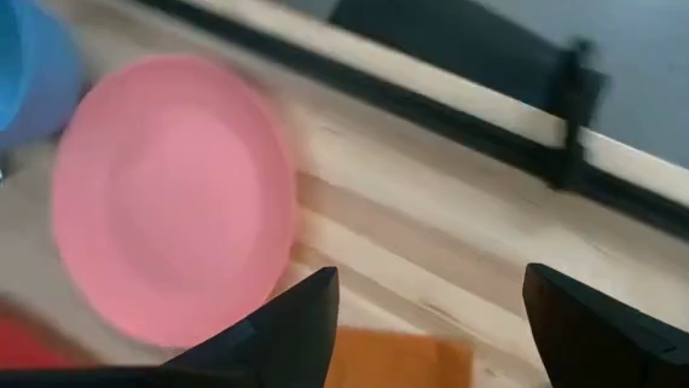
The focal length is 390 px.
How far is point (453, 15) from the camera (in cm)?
29.4
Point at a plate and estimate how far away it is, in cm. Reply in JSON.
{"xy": [169, 194], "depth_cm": 34.7}
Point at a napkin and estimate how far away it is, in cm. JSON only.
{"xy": [387, 382], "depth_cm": 29.7}
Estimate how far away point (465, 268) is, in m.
0.288
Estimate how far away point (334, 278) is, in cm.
9.7
